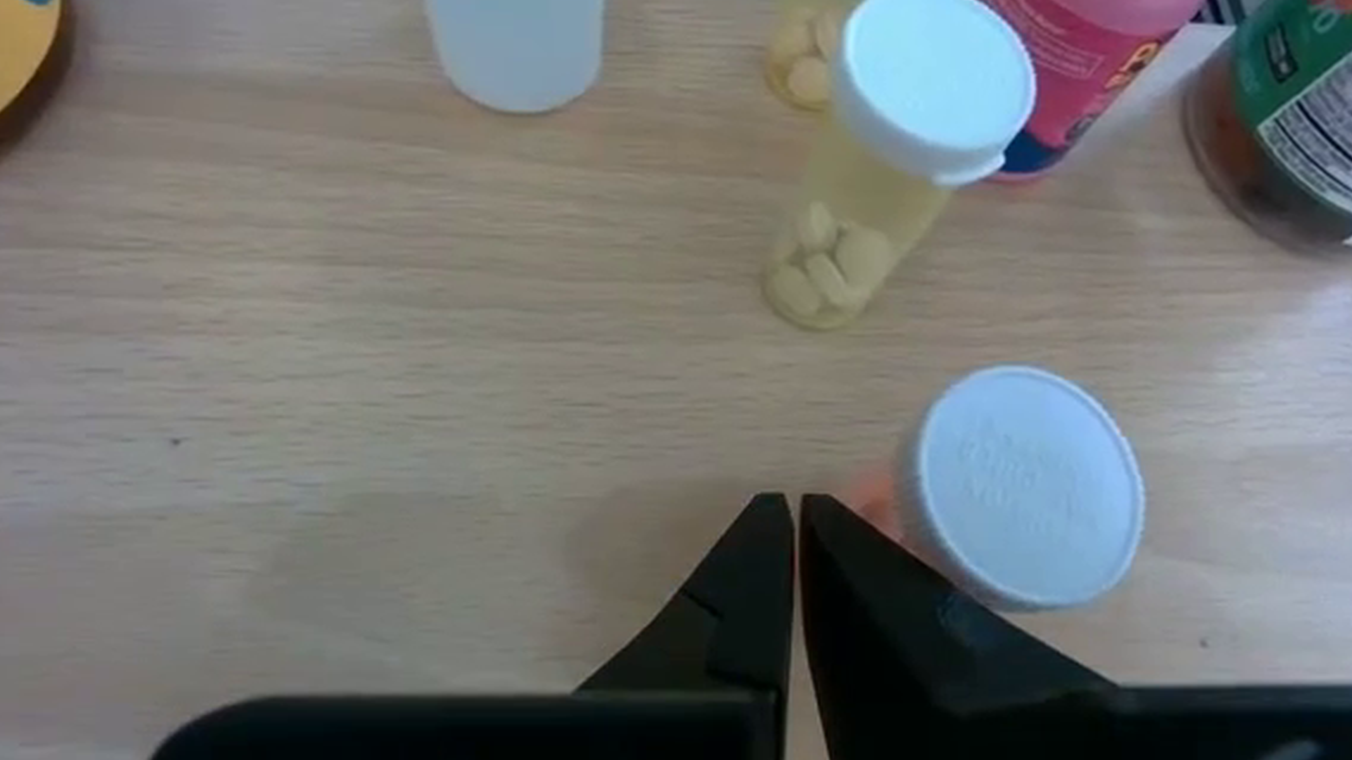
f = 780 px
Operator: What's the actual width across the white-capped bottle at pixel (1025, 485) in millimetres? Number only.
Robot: 26
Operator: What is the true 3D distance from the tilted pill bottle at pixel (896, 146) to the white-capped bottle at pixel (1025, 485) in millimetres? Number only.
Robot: 45
